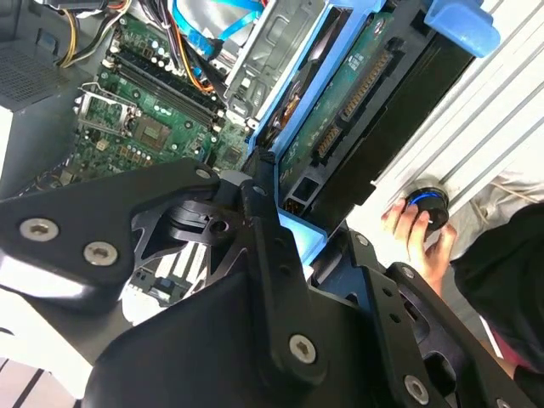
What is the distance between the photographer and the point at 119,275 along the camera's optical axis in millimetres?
65

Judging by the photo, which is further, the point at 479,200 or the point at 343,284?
the point at 479,200

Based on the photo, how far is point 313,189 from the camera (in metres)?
0.126

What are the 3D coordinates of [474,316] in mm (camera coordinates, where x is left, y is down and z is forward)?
(-1144, 640, 1870)

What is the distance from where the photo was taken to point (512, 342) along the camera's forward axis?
2.428 ft

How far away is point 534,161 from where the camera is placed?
68.0 centimetres

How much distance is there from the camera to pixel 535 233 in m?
0.673

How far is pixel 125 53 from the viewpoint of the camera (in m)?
0.398

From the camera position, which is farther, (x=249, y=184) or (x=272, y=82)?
(x=272, y=82)

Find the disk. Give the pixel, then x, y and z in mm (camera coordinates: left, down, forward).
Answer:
(357, 93), at (-29, -36, 111)

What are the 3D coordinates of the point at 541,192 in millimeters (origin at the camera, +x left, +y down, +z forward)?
(-568, -21, 697)

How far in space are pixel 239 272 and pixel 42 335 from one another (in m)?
0.042

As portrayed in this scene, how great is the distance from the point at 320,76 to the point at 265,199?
6.0cm

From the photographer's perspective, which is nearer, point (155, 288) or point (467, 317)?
point (155, 288)

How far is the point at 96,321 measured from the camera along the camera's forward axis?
0.212 feet

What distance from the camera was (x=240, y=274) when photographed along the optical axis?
0.273 ft

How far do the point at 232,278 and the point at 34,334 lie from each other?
41mm

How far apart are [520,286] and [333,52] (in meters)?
0.772
